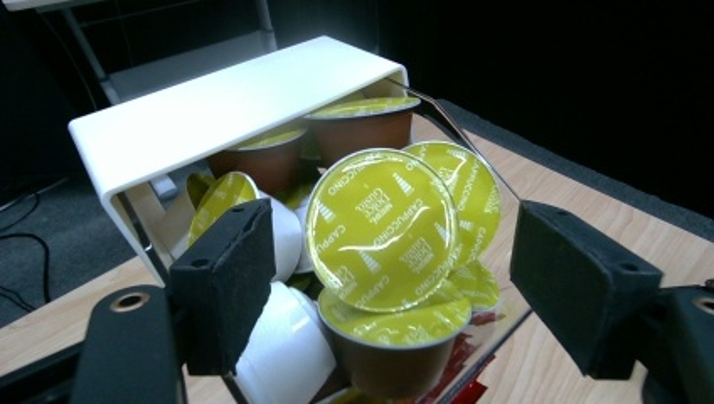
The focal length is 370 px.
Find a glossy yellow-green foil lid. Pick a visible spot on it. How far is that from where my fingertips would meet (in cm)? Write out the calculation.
Where the fingertips would meet: at (388, 226), depth: about 11.4 cm
Glossy yellow-green foil lid: at (379, 223), depth: about 12.0 cm
Ahead = object depth - fingertip depth = 12.0 - 11.4 = 0.6 cm
Right of the fingertips: about -0.2 cm
Down from the fingertips: about -0.1 cm
Total distance = sqrt(ahead^2 + right^2 + down^2) = sqrt(0.6^2 + (-0.2)^2 + (-0.1)^2) = 0.6 cm
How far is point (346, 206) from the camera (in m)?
0.119
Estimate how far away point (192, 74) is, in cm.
166.7
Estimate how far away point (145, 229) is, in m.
0.115
